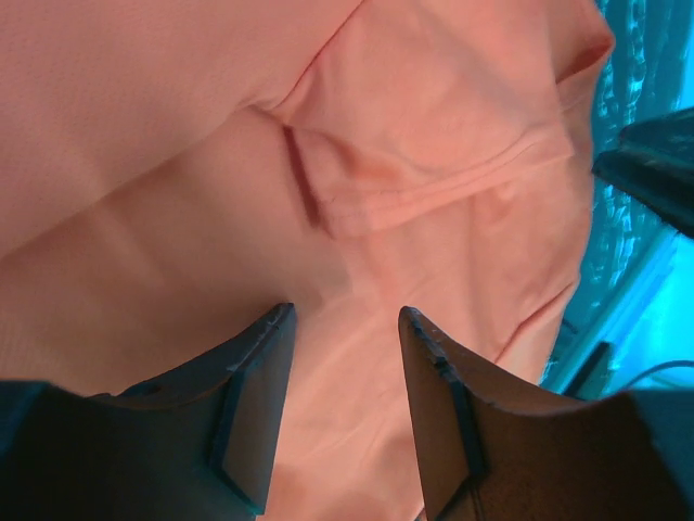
- In the left-right direction, how far is the orange cloth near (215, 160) from the fingers? [mm]
- Roughly 36 millimetres left.
- How far should I advance the hand so its fingertips are level with the orange cloth? [mm]
- Approximately 17 millimetres.
